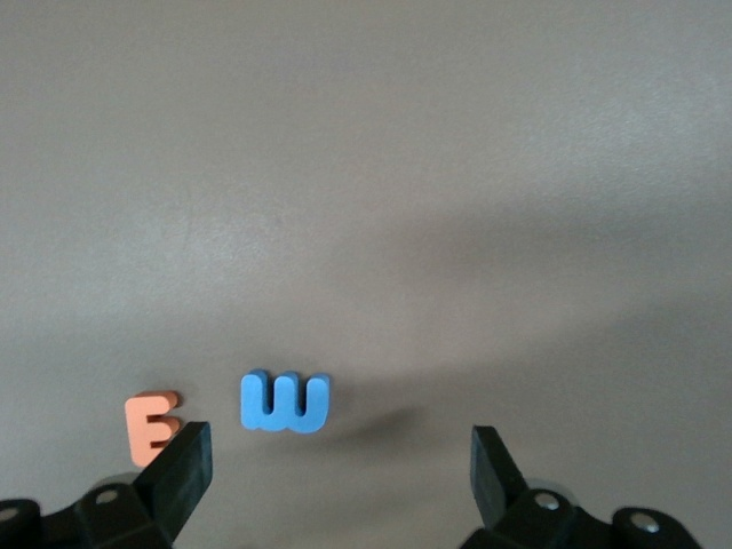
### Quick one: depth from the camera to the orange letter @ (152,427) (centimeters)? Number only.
19.2

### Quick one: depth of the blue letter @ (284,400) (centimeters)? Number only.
18.6

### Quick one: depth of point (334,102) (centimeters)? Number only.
18.2

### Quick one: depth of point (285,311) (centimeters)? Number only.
19.1

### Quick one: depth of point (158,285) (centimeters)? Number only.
19.3

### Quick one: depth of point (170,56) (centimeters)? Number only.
18.4

